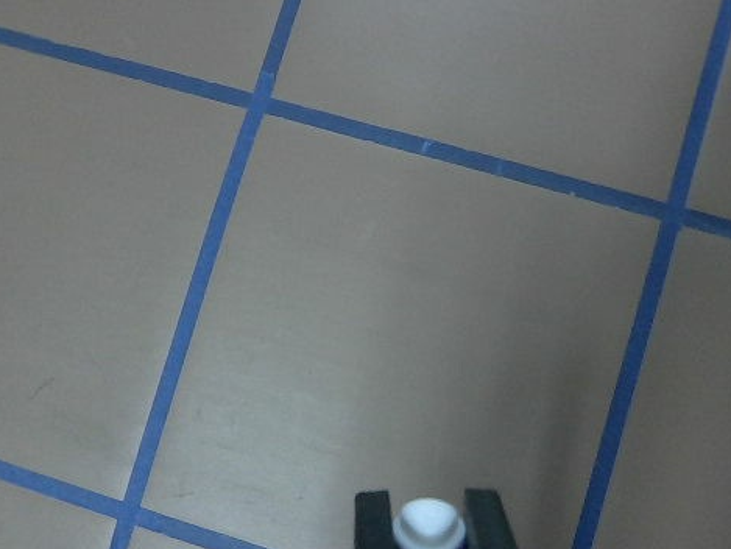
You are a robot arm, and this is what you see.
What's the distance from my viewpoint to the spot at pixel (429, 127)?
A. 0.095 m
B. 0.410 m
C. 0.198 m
B
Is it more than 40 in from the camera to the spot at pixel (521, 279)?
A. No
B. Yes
A
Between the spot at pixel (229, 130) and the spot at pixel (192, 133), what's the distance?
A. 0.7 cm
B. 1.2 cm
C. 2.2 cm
C
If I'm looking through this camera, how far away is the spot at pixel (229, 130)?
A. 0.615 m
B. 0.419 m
B
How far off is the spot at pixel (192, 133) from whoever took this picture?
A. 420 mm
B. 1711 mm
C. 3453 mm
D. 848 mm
A
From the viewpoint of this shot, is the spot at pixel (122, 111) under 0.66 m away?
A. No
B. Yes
B
